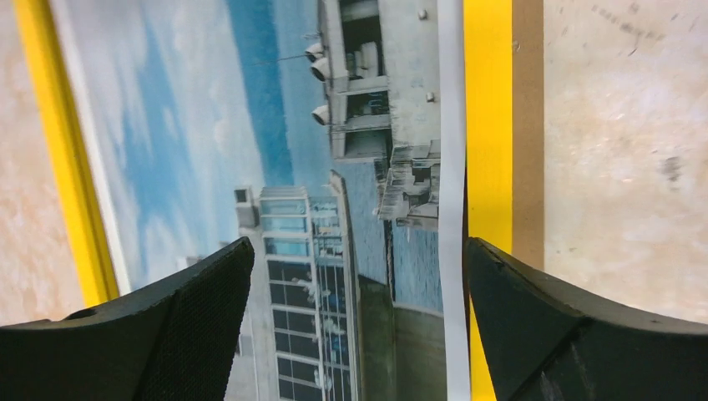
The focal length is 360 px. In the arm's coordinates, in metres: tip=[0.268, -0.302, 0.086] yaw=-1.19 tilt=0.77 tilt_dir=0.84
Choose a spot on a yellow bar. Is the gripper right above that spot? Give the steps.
Yellow bar: at (35, 22)
Where the gripper would land: (405, 213)
Error right in the picture ≈ -0.281 m
Error up in the picture ≈ 0.124 m
Picture right, in the arm's axes = (cos(yaw), sin(yaw)) = (cos(-1.19), sin(-1.19)) = (0.372, -0.928)
Picture up, in the arm's axes = (-sin(yaw), cos(yaw)) = (0.928, 0.372)
Move = error right · picture right + error up · picture up = -0.281 · (0.372, -0.928) + 0.124 · (0.928, 0.372) = (0.011, 0.307) m
Goal = tip + move = (0.268, -0.302) + (0.011, 0.307) = (0.279, 0.005) m
Distance to move = √(0.011² + 0.307²) = 0.307 m
Lined up (within 0.02 m)? 0.307 ≥ 0.02, so no
